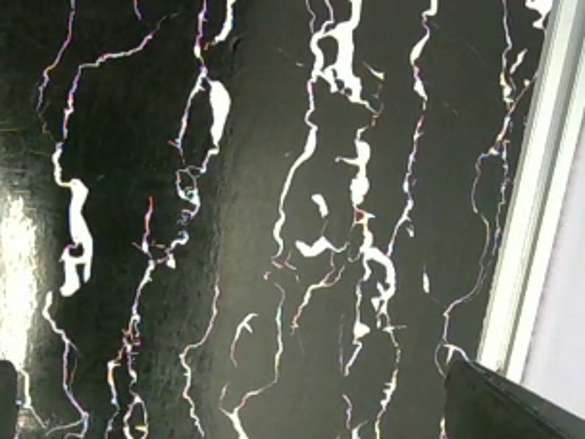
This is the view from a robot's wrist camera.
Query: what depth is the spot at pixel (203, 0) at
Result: 31.9 centimetres.
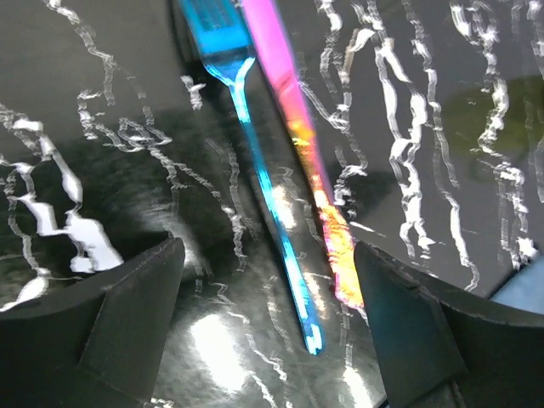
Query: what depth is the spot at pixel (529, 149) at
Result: 30.6 centimetres.
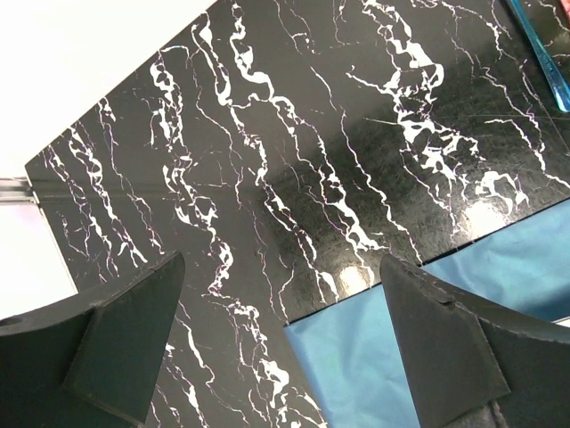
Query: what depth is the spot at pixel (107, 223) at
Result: 46.9 centimetres.
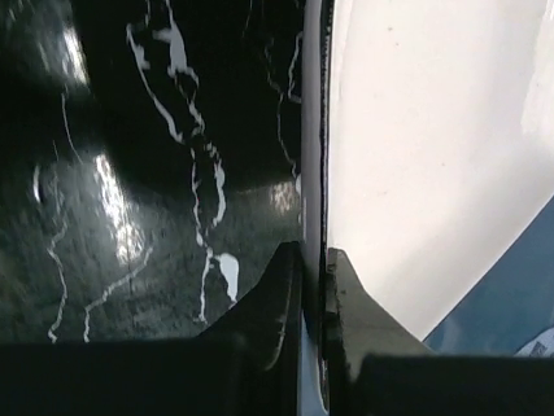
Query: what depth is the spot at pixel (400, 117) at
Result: 16.5 centimetres.
